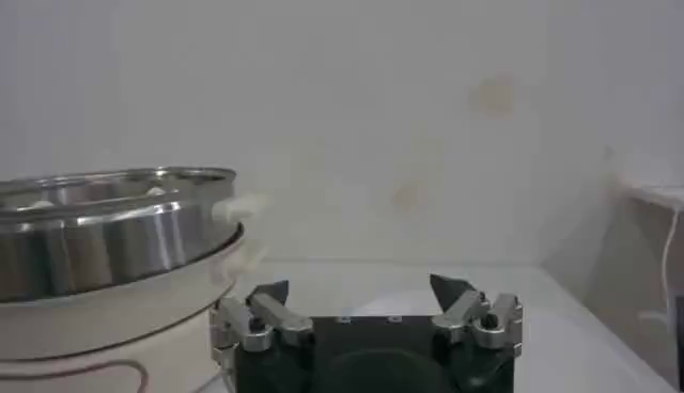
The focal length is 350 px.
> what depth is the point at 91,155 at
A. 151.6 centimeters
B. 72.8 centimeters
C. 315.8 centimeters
B
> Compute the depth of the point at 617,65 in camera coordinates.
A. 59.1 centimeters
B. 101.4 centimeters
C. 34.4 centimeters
A
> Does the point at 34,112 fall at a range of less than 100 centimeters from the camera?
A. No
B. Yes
B
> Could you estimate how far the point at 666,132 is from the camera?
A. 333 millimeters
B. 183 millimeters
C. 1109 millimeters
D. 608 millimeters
D
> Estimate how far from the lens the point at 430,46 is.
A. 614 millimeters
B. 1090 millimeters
A
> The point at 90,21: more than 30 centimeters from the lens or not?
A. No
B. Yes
B
